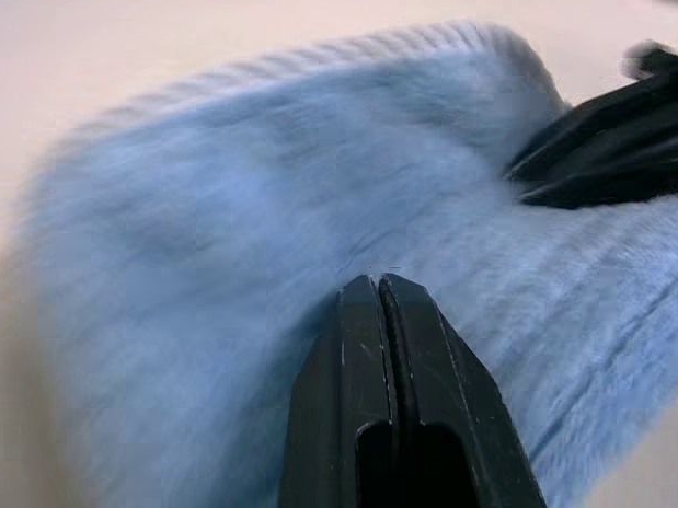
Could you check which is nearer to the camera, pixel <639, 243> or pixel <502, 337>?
Pixel <502, 337>

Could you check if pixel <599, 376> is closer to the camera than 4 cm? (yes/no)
No

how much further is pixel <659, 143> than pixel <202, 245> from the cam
2.4 cm

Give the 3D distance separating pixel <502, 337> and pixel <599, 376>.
1.9 cm

